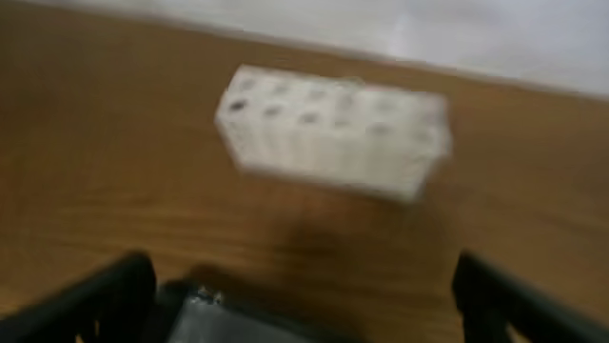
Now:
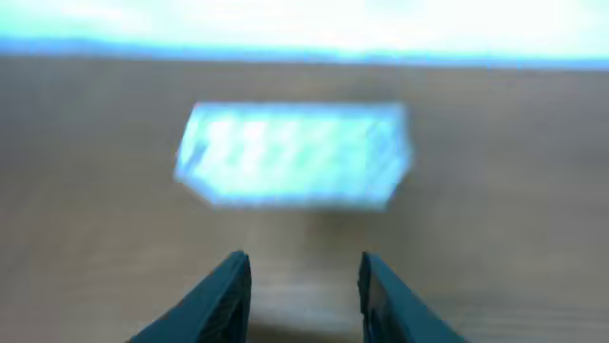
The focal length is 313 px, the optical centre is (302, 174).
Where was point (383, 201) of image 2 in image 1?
[409, 196]
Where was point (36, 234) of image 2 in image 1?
[61, 171]
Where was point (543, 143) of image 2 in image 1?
[581, 168]
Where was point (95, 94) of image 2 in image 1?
[145, 57]
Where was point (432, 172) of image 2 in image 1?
[462, 177]
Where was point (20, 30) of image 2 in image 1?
out of view
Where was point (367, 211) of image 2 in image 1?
[391, 203]
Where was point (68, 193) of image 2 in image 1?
[100, 139]
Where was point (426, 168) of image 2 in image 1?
[456, 172]
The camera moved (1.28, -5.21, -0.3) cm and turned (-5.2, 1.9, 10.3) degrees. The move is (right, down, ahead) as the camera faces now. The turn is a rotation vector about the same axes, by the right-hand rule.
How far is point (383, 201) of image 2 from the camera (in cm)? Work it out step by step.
Same point in image 1: (409, 196)
Lens distortion: small
With the camera's turn undone = (409, 196) rotated by (5.2, -1.9, -10.3) degrees = (397, 149)
Shift in y = 149 - 201 = -52 px
Pixels from centre = 149 - 174 = -25 px
Depth = (focal length * move down - pixels from centre * move ahead) / shift = (313 * (-5.21) - (-25) * (-0.3)) / (-52) = (-1630.73 - 7.5) / (-52) = -1638.23 / (-52) = 31.5 cm
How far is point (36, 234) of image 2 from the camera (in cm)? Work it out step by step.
Same point in image 1: (61, 171)
Lens distortion: small
With the camera's turn undone = (61, 171) rotated by (5.2, -1.9, -10.3) degrees = (45, 187)
Shift in y = 187 - 234 = -47 px
Pixels from centre = 187 - 174 = 13 px
Depth = (focal length * move down - pixels from centre * move ahead) / shift = (313 * (-5.21) - 13 * (-0.3)) / (-47) = (-1630.73 - (-3.9)) / (-47) = -1626.83 / (-47) = 34.6 cm
